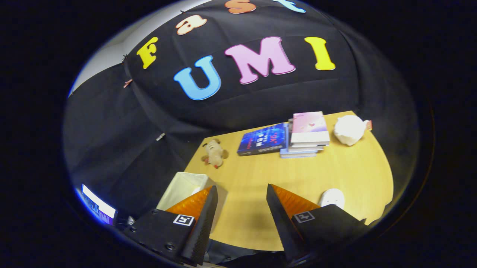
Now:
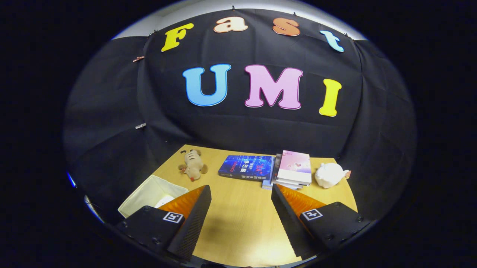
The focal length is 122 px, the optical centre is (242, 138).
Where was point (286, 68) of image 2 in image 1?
[263, 39]
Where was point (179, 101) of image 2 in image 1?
[183, 103]
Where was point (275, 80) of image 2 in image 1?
[258, 53]
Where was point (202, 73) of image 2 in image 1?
[190, 72]
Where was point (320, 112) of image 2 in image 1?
[318, 68]
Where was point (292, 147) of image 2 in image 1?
[306, 107]
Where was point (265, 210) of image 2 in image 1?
[289, 180]
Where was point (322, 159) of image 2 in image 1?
[338, 114]
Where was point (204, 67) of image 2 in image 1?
[189, 66]
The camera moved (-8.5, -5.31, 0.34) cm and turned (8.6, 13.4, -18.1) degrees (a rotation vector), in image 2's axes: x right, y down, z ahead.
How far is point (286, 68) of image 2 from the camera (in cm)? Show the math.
Same point in image 1: (263, 39)
Lens distortion: too large to triangulate
Depth by eye ≈ 59.5 cm
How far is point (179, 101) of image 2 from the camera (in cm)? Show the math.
Same point in image 1: (183, 103)
Lens distortion: too large to triangulate
Depth by eye ≈ 81.6 cm
